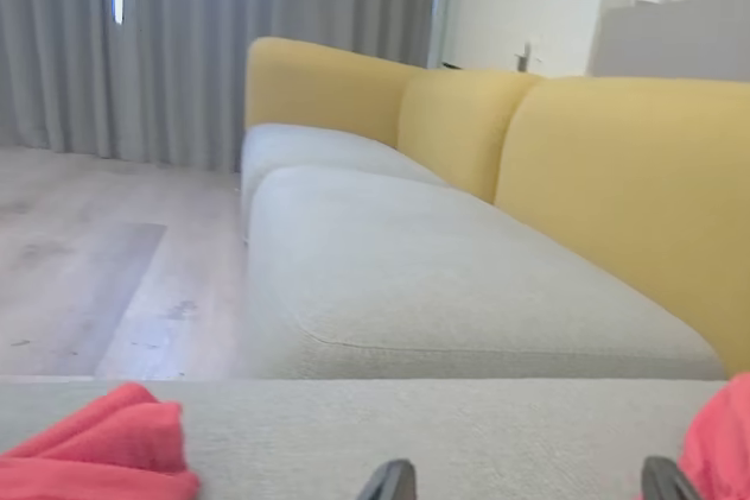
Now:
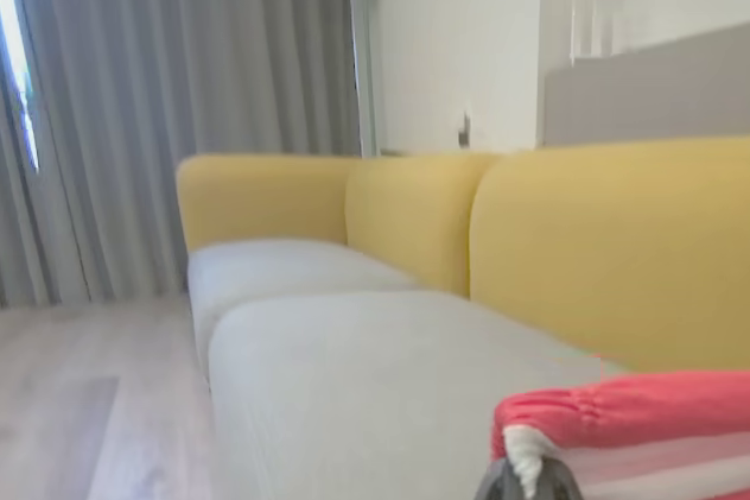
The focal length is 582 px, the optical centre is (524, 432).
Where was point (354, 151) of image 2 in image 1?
[419, 62]
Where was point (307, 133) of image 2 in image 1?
[379, 39]
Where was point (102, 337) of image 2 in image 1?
[155, 193]
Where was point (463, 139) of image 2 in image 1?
[521, 64]
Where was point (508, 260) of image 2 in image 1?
[530, 173]
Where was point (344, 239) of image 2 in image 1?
[394, 142]
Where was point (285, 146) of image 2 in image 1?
[355, 47]
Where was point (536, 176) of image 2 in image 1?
[565, 98]
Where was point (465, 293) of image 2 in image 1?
[490, 200]
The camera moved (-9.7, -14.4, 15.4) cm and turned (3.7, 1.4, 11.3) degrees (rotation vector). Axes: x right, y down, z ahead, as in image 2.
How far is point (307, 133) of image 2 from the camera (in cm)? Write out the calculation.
Same point in image 1: (379, 39)
Lens distortion: too large to triangulate
Depth ≈ 294.9 cm
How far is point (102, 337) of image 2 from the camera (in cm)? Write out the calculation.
Same point in image 1: (155, 193)
Lens distortion: too large to triangulate
Depth ≈ 216.2 cm
